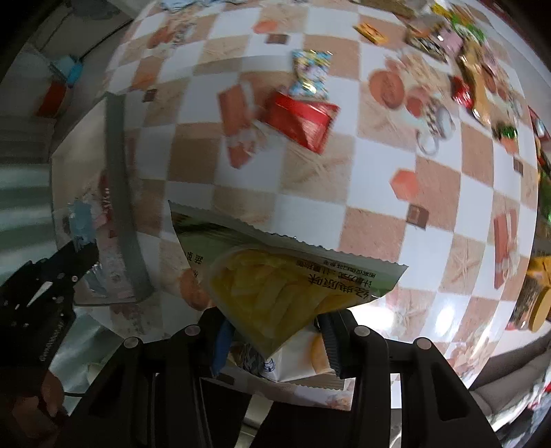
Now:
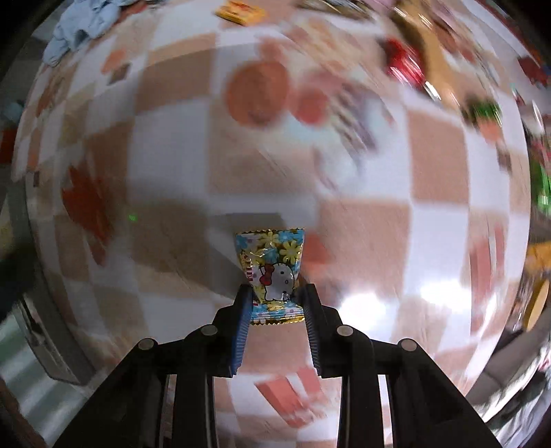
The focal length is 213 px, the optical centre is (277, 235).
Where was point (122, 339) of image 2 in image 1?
[248, 164]
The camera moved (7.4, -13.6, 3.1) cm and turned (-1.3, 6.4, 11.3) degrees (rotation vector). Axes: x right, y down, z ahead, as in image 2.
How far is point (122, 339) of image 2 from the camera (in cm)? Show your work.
Same point in image 1: (248, 164)
Lens distortion: too large to triangulate
Depth ≈ 12.3 cm
